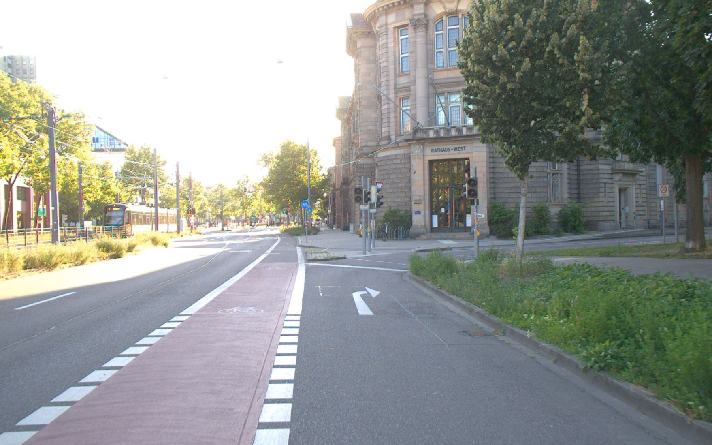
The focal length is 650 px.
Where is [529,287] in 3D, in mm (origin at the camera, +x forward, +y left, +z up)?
(12708, -3392, -1209)

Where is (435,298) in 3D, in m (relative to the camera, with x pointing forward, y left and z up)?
(13.98, -1.70, -1.55)

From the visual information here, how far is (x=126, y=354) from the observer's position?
7953mm

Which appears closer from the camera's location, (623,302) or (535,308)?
(623,302)

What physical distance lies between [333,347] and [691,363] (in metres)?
4.42

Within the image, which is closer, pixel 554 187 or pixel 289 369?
pixel 289 369

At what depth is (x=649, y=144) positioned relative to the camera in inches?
800

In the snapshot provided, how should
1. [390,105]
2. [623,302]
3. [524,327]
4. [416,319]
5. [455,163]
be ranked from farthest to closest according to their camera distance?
1. [455,163]
2. [390,105]
3. [416,319]
4. [524,327]
5. [623,302]

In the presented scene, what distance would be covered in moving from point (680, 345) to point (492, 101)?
1099 centimetres

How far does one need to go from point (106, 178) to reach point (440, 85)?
47952mm

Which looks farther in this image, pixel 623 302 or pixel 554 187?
pixel 554 187

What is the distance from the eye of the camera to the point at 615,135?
24.2 metres

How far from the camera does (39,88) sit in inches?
3158

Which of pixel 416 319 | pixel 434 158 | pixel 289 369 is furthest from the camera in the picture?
pixel 434 158

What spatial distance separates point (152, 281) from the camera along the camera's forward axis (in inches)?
712

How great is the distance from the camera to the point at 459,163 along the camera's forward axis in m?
56.6

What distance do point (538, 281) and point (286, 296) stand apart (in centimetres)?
542

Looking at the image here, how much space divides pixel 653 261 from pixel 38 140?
236 ft

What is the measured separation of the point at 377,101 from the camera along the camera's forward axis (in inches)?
2162

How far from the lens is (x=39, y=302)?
13.3 m

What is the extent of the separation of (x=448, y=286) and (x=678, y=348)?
8891 mm

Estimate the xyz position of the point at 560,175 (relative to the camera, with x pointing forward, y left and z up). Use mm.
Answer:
(48557, -15293, 3340)

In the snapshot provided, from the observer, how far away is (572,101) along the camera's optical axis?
1486 cm
